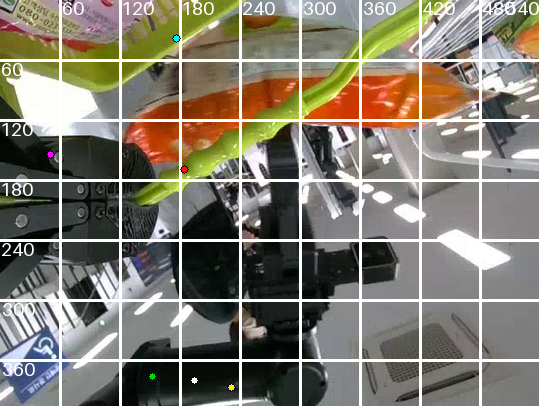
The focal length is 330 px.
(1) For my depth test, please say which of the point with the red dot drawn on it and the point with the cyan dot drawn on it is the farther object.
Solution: The point with the cyan dot drawn on it sits farther back.
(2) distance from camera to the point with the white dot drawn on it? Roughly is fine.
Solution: I'd say 38 centimetres.
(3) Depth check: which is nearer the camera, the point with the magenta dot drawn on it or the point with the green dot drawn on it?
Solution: The point with the magenta dot drawn on it, by the look of it.
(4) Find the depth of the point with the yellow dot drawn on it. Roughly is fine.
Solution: Its depth is about 38 centimetres.
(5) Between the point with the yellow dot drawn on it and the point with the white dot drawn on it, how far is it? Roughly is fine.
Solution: About 4 centimetres.
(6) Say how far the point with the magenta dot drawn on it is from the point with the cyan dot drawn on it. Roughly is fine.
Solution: About 29 centimetres.
